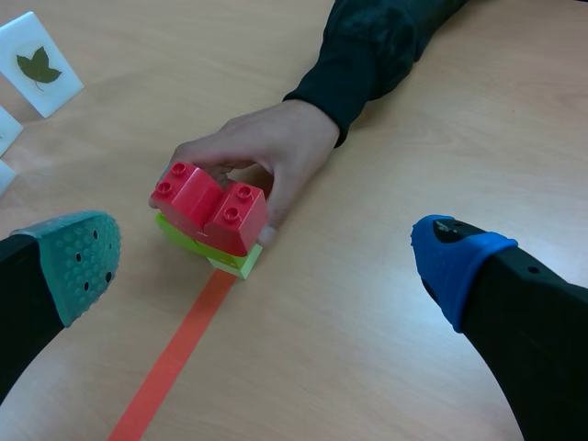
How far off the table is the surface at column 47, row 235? 210 mm
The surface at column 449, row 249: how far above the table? 191 mm
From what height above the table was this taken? 280 mm
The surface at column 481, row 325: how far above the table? 188 mm
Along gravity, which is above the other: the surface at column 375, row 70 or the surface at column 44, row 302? The surface at column 44, row 302
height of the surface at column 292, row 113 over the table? 68 mm
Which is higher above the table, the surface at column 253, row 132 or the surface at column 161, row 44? The surface at column 253, row 132
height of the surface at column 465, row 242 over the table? 197 mm
